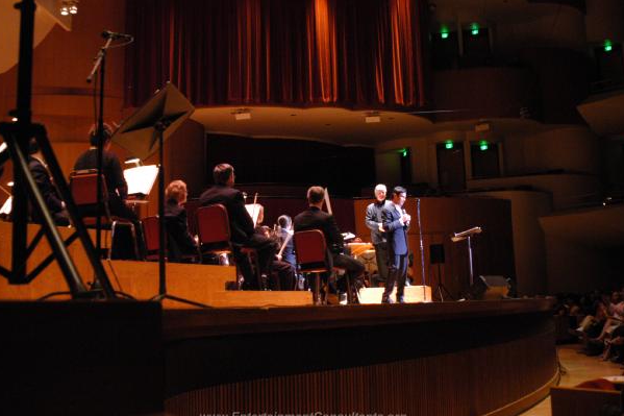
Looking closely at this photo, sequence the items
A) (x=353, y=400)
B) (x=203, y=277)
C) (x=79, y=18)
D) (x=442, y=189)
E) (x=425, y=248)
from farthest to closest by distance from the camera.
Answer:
(x=442, y=189), (x=425, y=248), (x=79, y=18), (x=203, y=277), (x=353, y=400)

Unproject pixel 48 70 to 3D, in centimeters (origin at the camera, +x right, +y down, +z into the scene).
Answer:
(-444, -232, 1108)

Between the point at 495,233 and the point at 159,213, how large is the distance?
43.4 feet

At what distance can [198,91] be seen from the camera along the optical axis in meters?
12.3

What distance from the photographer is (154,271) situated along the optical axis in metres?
4.30

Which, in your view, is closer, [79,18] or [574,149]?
[79,18]

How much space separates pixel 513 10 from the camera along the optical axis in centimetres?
1675

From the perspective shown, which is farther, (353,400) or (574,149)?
(574,149)

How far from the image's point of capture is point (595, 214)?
14955 millimetres

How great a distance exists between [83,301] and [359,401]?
103 inches

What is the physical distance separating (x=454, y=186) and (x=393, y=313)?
13887mm

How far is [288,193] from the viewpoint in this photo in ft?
48.6

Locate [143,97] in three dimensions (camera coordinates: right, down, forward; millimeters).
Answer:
(-2985, -1953, 11653)

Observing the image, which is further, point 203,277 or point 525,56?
point 525,56

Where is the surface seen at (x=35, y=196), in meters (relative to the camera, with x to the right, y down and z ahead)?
(-0.66, -0.03, 1.58)

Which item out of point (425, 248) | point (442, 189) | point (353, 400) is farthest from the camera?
point (442, 189)

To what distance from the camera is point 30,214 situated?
445 cm

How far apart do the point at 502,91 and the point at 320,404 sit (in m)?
13.8

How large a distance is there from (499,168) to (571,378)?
1019 centimetres

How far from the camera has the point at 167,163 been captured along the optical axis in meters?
12.3

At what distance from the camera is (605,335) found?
10638 millimetres

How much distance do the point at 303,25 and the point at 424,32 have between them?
2919mm

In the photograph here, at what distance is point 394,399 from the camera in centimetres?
402
